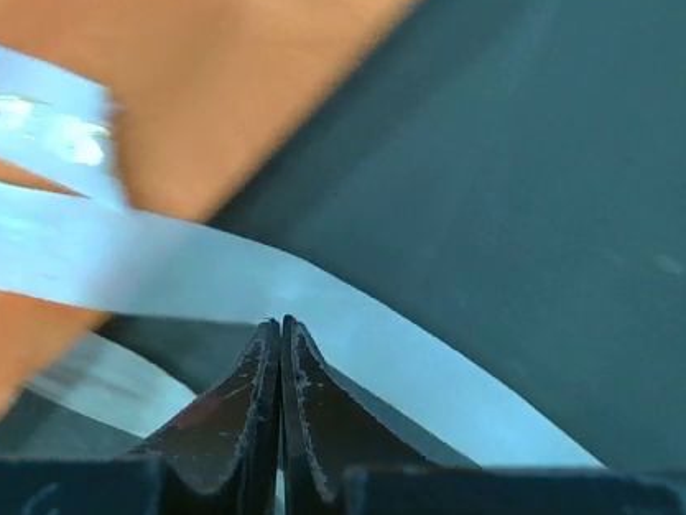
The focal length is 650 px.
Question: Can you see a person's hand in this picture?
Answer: No, there isn't one.

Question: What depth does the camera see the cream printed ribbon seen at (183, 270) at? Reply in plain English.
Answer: Its depth is about 173 mm.

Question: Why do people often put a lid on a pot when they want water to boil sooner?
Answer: The lid traps heat and steam, so the water warms up faster.

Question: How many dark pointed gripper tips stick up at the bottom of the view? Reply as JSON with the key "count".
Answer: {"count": 2}

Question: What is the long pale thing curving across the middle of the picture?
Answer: It is a flat, whitish strip that looks like ribbon or tape.

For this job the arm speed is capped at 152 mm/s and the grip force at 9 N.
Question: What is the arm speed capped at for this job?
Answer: The arm speed is capped at 152 mm/s.

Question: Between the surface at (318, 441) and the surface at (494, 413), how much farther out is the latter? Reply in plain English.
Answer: Close to 119 mm.

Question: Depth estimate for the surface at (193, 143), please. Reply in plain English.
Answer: Around 159 mm.

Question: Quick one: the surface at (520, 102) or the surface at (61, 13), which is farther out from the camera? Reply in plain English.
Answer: Looks like the surface at (520, 102).

